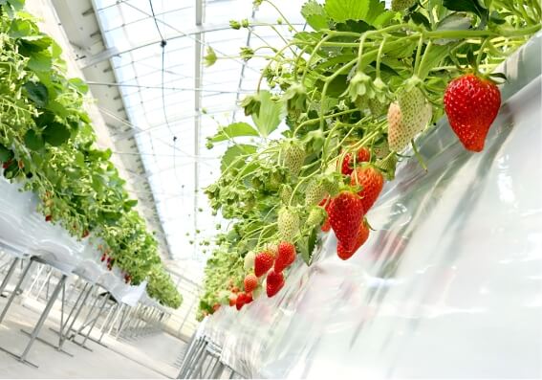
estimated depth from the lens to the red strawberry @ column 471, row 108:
55.0 cm.
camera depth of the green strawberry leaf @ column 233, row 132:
97.4 cm.
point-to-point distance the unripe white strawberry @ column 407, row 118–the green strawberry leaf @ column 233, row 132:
43.2 cm.
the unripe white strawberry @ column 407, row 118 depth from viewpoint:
56.2 cm.
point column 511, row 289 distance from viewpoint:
49.3 cm.
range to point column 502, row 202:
53.5 cm.
